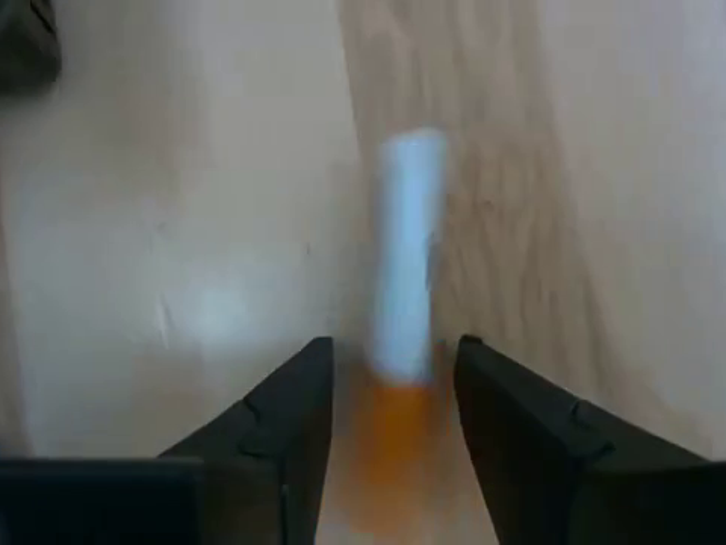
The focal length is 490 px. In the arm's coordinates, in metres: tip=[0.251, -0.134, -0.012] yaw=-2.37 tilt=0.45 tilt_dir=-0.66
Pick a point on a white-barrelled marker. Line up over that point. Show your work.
White-barrelled marker: pixel (406, 249)
Spot straight below the gripper: (397, 362)
Gap right in the image ≈ 0.002 m
Gap up in the image ≈ 0.025 m
Image right, in the arm's axes = (cos(yaw), sin(yaw)) = (cos(-2.37), sin(-2.37)) = (-0.717, -0.697)
Image up, in the arm's axes = (-sin(yaw), cos(yaw)) = (0.697, -0.717)
Move = gap right × image right + gap up × image up = 0.002 × (-0.717, -0.697) + 0.025 × (0.697, -0.717) = (0.016, -0.019) m
New position = tip + move = (0.251, -0.134) + (0.016, -0.019) = (0.267, -0.153) m
Distance to move = √(0.016² + (-0.019)²) = 0.025 m
Lined up already (within 0.02 m)? 0.025 ≥ 0.02, so no
